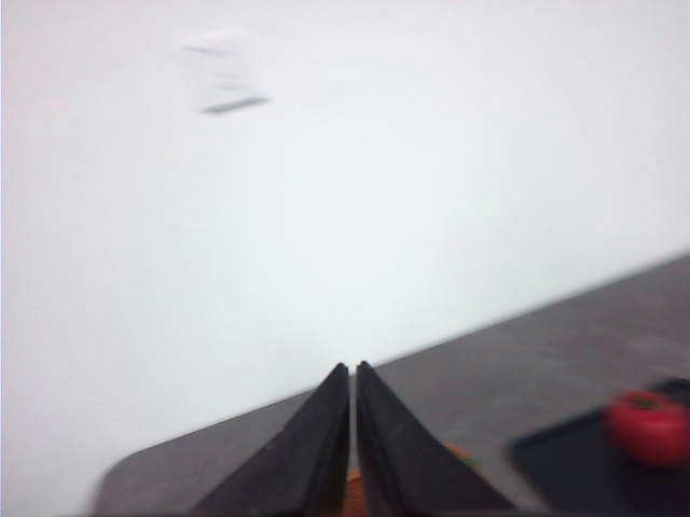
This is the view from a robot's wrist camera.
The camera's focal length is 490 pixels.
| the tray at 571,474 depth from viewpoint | 547 mm |
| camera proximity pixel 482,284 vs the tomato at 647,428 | the tomato at 647,428 |
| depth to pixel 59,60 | 633 mm |
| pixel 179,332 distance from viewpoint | 739 mm |
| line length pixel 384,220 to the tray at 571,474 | 435 mm |
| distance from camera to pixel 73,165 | 656 mm |
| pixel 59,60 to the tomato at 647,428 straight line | 819 mm |
